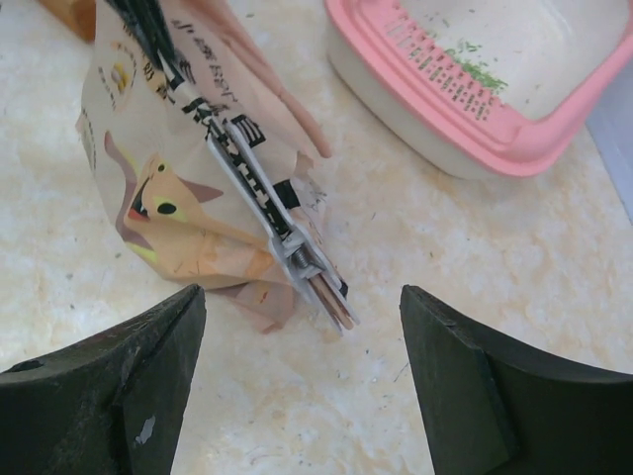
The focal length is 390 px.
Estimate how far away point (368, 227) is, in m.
0.39
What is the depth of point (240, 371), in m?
0.33
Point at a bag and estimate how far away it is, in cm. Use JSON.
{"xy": [172, 205], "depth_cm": 22.0}
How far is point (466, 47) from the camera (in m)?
0.47
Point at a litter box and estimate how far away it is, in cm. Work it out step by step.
Location: (418, 64)
Edges: (352, 89), (603, 89)
Apparent span = 603 − 352 = 251 px
Real span ≈ 23.2 cm
Depth = focal length × real span ÷ apparent span = 390 × 23.2 ÷ 251 = 36.0 cm
